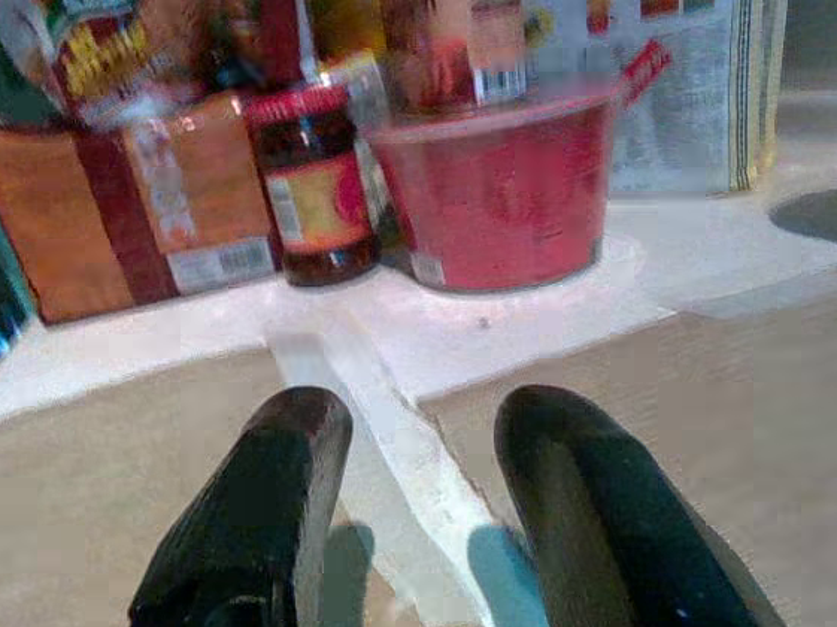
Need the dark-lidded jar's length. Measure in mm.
I'd put the dark-lidded jar at 105 mm.

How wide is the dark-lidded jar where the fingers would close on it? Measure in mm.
Around 52 mm, I'd say.

